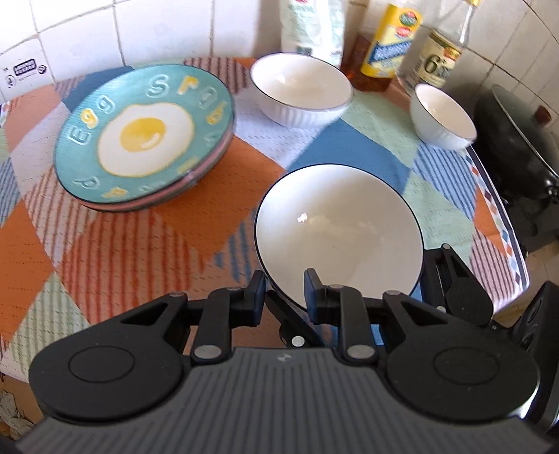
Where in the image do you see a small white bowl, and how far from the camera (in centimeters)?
[442, 117], 33.5 centimeters

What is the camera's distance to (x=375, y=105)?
35.5 cm

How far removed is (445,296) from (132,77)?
15.08 inches

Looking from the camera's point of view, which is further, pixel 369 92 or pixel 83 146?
pixel 369 92

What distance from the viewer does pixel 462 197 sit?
0.305m

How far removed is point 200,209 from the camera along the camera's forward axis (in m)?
0.232

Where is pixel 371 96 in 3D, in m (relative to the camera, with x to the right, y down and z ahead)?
(0.139, -0.198, 0.364)

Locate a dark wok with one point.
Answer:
[517, 140]

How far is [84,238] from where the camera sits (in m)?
0.198

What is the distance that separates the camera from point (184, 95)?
26.1 cm

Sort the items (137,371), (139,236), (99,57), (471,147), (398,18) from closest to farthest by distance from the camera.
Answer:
(137,371), (139,236), (398,18), (99,57), (471,147)

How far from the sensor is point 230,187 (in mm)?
247

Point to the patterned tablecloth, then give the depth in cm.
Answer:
(115, 244), 20.2 cm

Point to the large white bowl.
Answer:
[339, 231]

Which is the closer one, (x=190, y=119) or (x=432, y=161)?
(x=190, y=119)

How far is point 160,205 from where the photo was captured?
0.745ft

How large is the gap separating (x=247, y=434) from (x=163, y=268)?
0.190 m

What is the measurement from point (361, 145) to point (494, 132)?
0.299 metres

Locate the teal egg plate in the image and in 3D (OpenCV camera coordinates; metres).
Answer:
(143, 134), at (-0.145, -0.090, 0.233)

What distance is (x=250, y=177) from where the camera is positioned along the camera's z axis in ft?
0.839

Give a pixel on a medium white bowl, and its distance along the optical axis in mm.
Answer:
[302, 89], 300 mm

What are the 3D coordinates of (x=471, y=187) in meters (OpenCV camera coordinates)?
(0.286, -0.053, 0.320)

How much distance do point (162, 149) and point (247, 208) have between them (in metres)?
0.103
